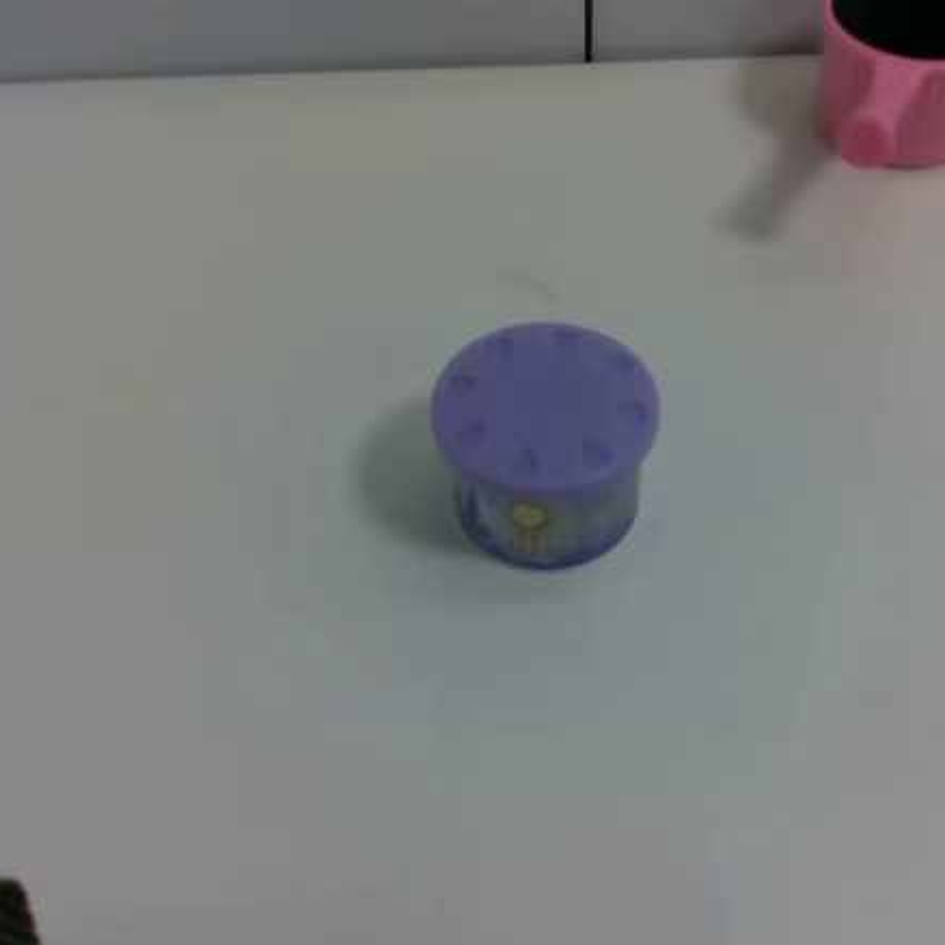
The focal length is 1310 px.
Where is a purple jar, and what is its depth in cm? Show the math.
Position in the image: (546, 443)
Edge pixels: (544, 322), (544, 568)
Size in pixels = 568 − 322 = 246 px
Real size ≈ 7.9 cm
Depth = focal length × real size ÷ size in pixels = 1310 × 7.9 ÷ 246 = 42.1 cm
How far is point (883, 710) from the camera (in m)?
0.388
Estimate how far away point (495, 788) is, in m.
0.373
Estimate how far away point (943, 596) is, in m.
0.414
